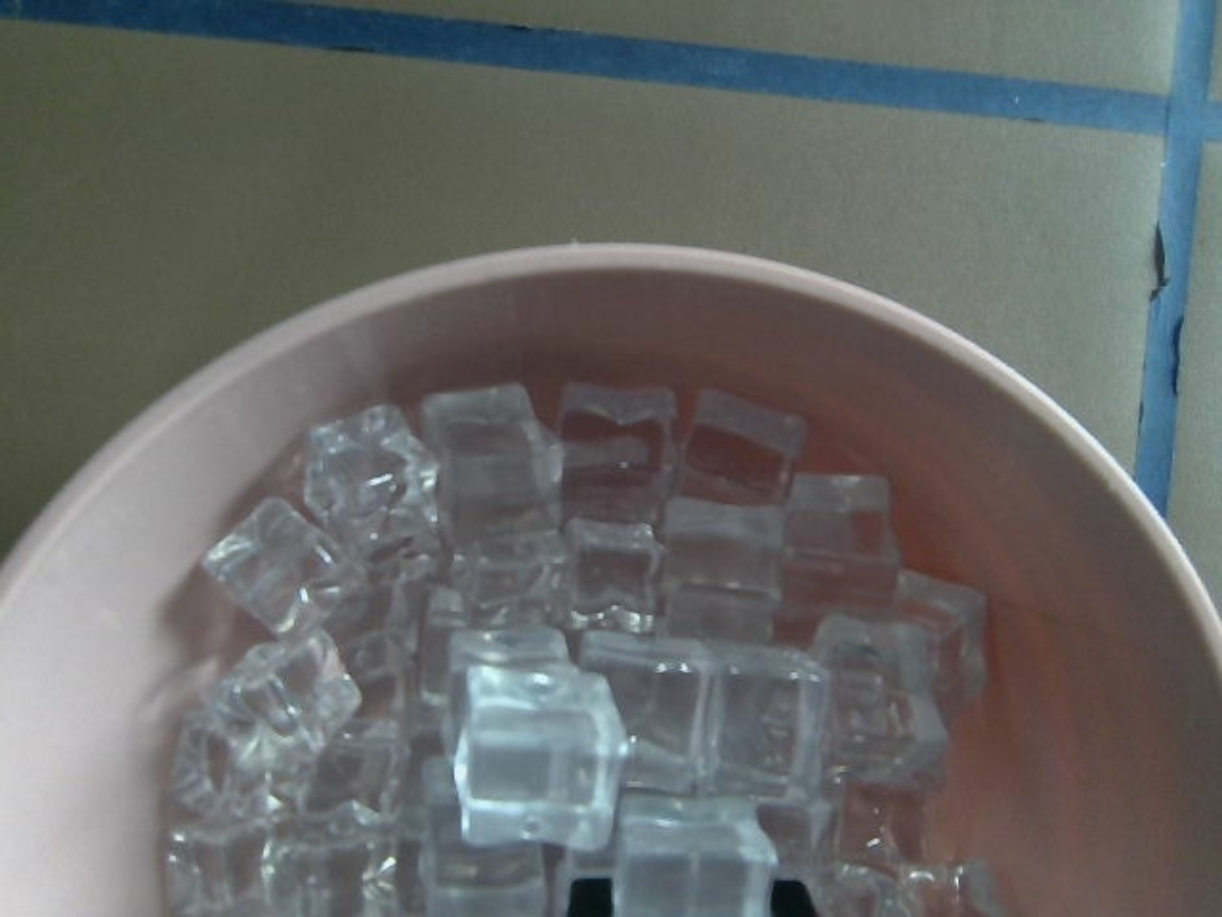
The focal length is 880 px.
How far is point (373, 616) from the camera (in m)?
0.169
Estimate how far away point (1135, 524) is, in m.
0.131
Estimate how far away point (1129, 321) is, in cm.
23.0
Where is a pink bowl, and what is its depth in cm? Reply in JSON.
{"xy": [1083, 788], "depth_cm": 16.6}
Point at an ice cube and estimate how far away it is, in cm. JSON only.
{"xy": [617, 430], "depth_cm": 17.7}
